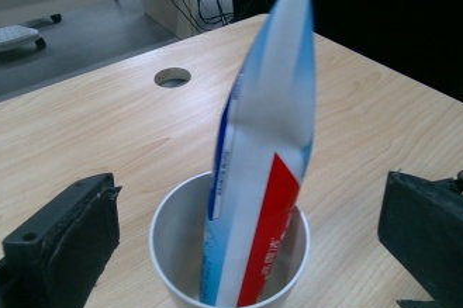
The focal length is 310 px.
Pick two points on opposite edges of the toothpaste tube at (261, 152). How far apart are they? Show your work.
Physical size ≈ 4.0 cm
Edge pixels: (216, 145), (306, 160)
Apparent size = √((306 − 216)² + (160 − 145)²) = 91 px
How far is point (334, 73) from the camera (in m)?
0.408
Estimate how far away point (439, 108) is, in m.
0.352
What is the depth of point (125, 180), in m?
0.295
